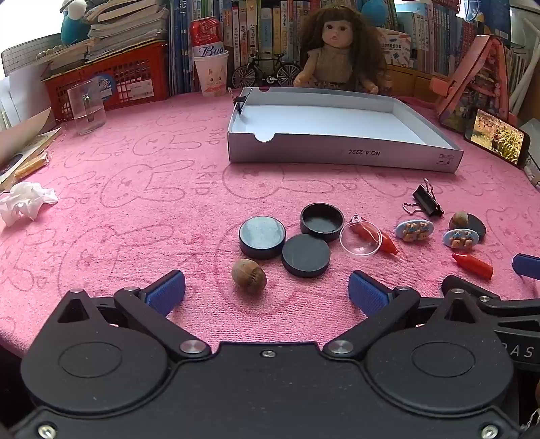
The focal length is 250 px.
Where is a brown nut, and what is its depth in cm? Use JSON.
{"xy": [248, 275], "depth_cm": 14.6}
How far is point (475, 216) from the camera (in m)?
0.211
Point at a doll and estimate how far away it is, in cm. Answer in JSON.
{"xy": [342, 55], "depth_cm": 44.0}
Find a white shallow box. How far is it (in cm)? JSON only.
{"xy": [280, 124], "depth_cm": 36.0}
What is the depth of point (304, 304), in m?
0.148
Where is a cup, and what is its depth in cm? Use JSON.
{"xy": [85, 96], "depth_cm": 35.1}
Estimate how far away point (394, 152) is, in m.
0.260
